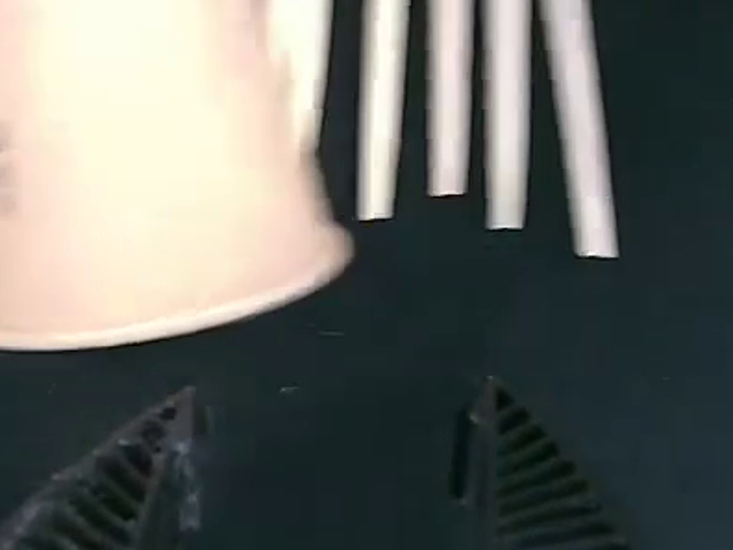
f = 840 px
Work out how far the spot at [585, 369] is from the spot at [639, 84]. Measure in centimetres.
roughly 8.3 cm

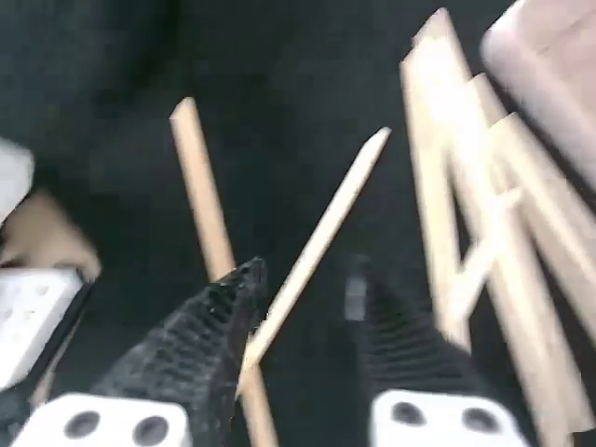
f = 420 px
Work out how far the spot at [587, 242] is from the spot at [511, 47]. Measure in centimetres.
roughly 9.5 cm

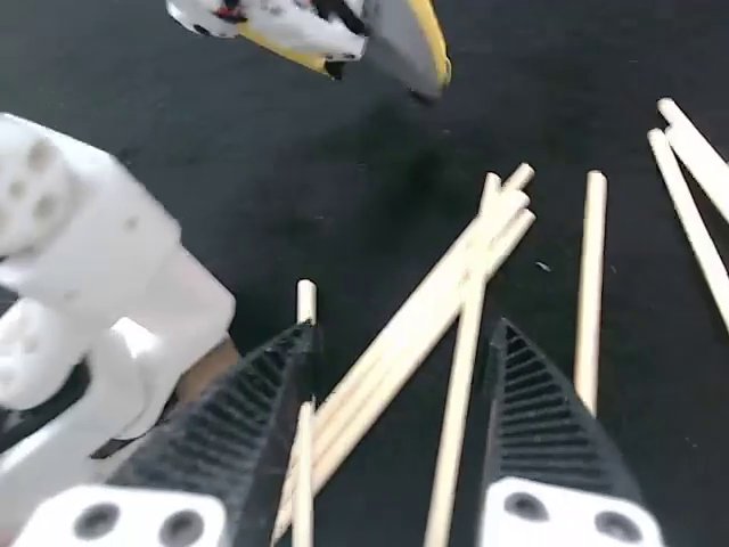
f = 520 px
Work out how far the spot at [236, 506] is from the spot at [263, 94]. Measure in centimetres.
roughly 21.7 cm

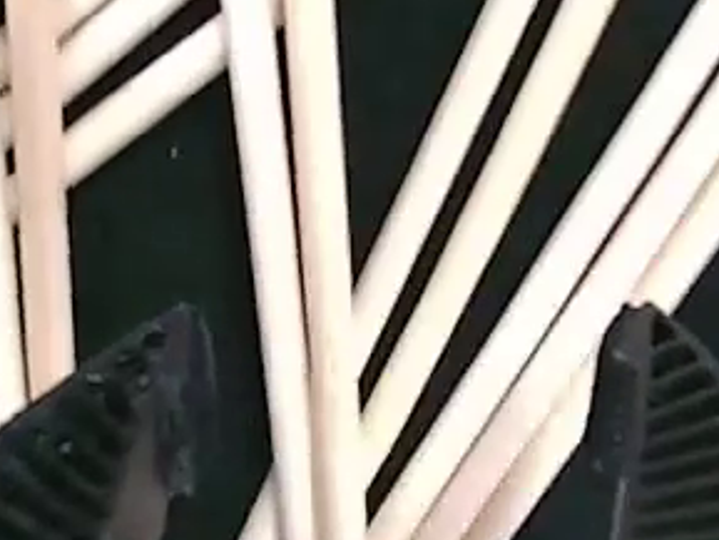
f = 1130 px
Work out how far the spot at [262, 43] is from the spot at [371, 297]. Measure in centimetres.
roughly 3.6 cm

